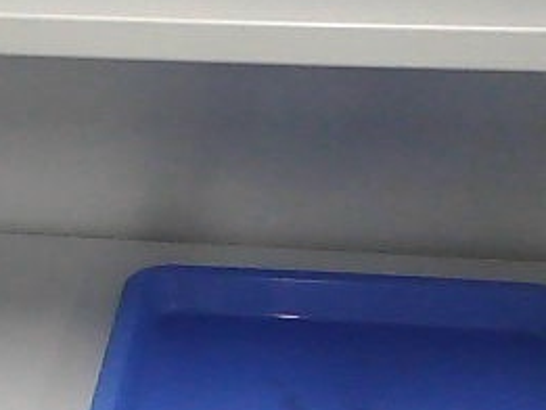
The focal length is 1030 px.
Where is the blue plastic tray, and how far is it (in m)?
(408, 396), 0.678 m
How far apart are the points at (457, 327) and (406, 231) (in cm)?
14.9
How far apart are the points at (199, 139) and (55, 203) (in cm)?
14.3
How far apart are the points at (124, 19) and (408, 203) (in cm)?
46.6
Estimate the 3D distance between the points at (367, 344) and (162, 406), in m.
0.17
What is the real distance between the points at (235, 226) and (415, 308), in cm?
20.0
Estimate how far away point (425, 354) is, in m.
0.72
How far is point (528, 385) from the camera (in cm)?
69.7
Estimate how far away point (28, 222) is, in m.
0.93
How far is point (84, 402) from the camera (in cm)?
68.4
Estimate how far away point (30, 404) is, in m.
0.68
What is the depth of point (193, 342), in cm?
74.1
